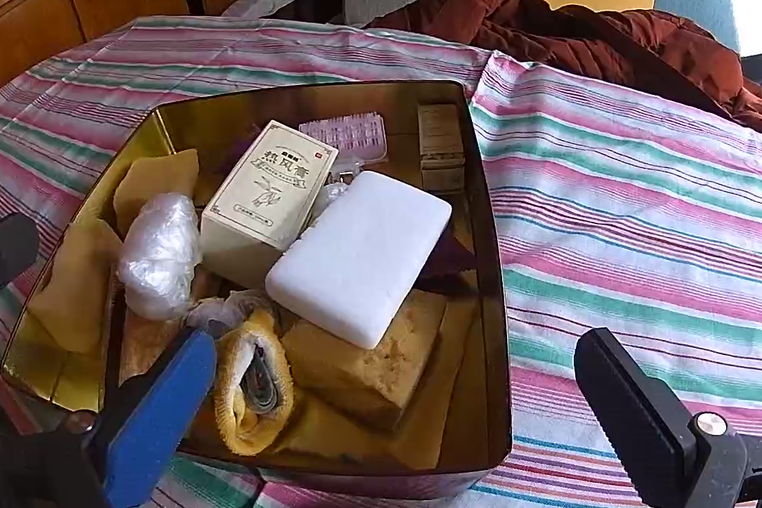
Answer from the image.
Operator: The brown garment at (655, 52) is fixed. To meet it, should the box at (261, 207) go farther from the camera or closer to the camera? Reply with one of those two words.
Robot: farther
Operator: Would the white rectangular foam block at (351, 270) be too wide to fit between fingers spread 100 millimetres apart?
Robot: no
Operator: The brown garment at (655, 52) is fixed in place; which horizontal direction should the white rectangular foam block at (351, 270) be shifted to reach it?
Robot: right
Operator: Does moving the brown garment at (655, 52) to where the white rectangular foam block at (351, 270) is mean moving it farther from the camera or closer to the camera?
Robot: closer
Operator: Which horizontal direction does the brown garment at (655, 52) take toward the box at (261, 207) in this image, right or left?
Robot: left
Operator: Is the white rectangular foam block at (351, 270) down or up from the brown garment at (655, 52), going by the image?
Robot: down
Operator: Say whether the brown garment at (655, 52) appears up or down from the box at (261, 207) in the image.
Robot: up
